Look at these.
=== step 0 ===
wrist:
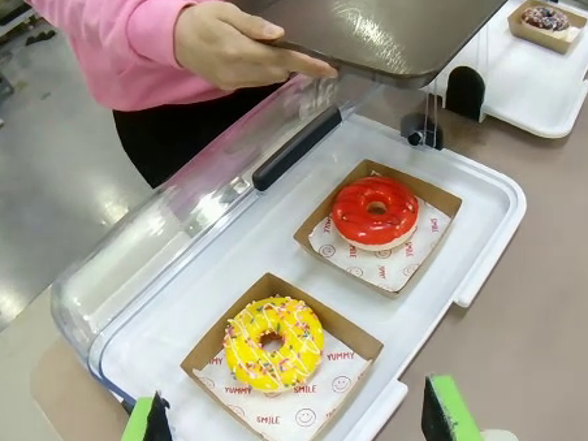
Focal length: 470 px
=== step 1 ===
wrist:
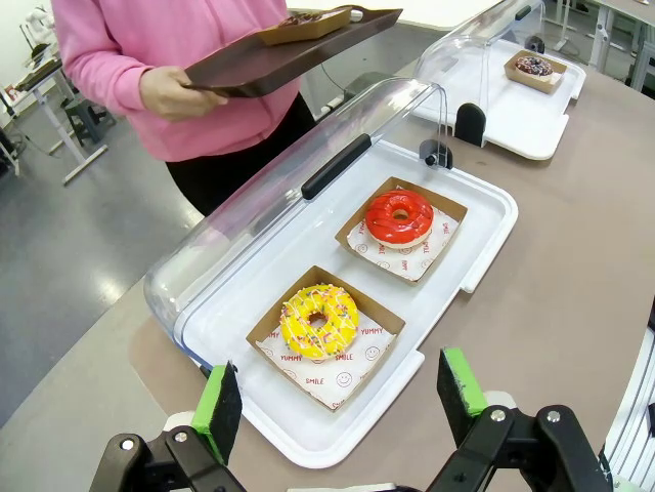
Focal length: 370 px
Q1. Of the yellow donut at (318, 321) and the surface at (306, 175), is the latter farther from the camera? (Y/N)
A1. N

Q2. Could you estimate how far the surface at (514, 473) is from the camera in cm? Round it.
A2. about 31 centimetres

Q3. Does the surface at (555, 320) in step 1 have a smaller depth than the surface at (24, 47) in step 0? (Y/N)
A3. Y

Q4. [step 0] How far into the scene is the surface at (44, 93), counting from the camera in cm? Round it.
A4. about 280 centimetres

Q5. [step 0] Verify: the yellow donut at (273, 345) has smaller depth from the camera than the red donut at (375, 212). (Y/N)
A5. Y

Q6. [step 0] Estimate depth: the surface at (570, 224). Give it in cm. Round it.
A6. about 49 centimetres

